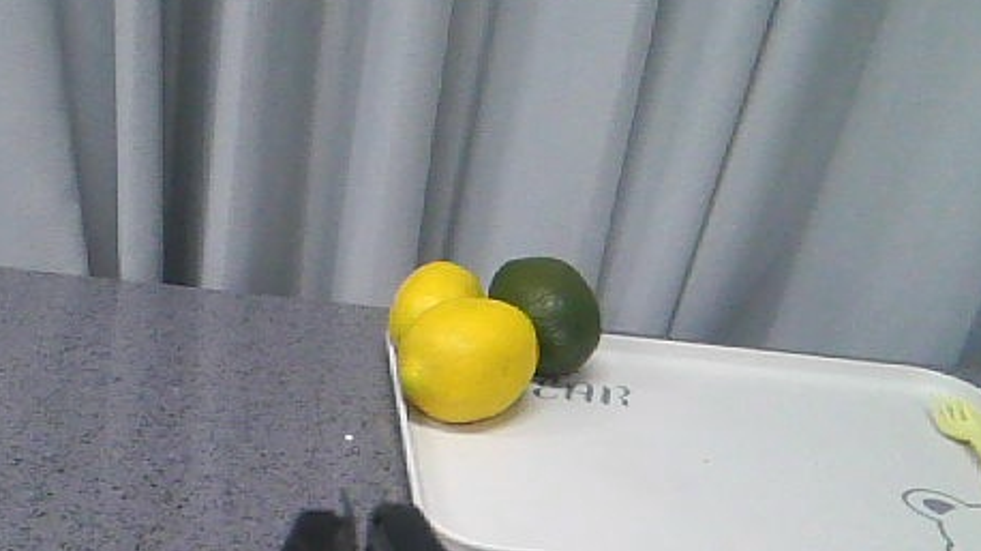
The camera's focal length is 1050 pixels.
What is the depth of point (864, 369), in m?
0.684
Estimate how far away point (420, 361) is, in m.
0.531
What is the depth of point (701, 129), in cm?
68.7
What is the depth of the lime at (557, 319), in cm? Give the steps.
Real span ≈ 7.2 cm
Edge pixels: (520, 259), (584, 364)
Span in pixels = √((584 − 520)² + (364 − 259)²) = 123 px
Distance from the camera = focal length × real span ÷ span in pixels = 1050 × 7.2 ÷ 123 = 61.5 cm
